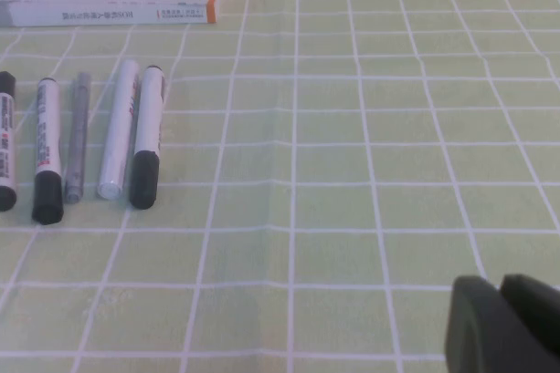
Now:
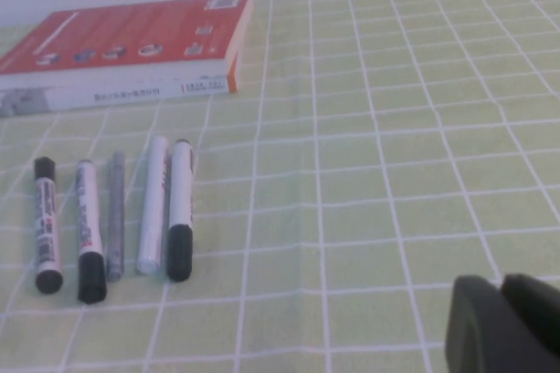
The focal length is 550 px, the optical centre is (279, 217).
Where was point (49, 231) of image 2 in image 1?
[5, 146]
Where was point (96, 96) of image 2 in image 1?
[64, 14]
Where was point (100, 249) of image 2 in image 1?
[58, 169]
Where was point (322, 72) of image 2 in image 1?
[307, 11]
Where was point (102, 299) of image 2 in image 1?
[58, 220]
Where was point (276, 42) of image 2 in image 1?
out of view
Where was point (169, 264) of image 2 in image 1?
[132, 190]
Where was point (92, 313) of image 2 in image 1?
[47, 233]
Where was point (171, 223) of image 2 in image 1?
[136, 150]
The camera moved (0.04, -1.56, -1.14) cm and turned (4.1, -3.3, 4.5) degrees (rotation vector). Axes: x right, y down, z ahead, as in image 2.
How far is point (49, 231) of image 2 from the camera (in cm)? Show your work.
Match in image 1: (5, 146)
Lens distortion: small
Without the rotation = (5, 146) rotated by (-4.1, 3.3, -4.5) degrees = (42, 207)
Shift in y = 207 − 231 = -24 px
Pixels from centre = 207 − 217 = -10 px
Depth = (focal length × move down − pixels from centre × move ahead) / shift = (550 × (-1.56) − (-10) × (-1.14)) / (-24) = (-858 − 11.4) / (-24) = -869.4 / (-24) = 36.2 cm
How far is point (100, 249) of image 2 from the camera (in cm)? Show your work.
Match in image 1: (58, 169)
Lens distortion: small
Without the rotation = (58, 169) rotated by (-4.1, 3.3, -4.5) degrees = (93, 225)
Shift in y = 225 − 249 = -24 px
Pixels from centre = 225 − 217 = 8 px
Depth = (focal length × move down − pixels from centre × move ahead) / shift = (550 × (-1.56) − 8 × (-1.14)) / (-24) = (-858 − (-9.12)) / (-24) = -848.88 / (-24) = 35.4 cm
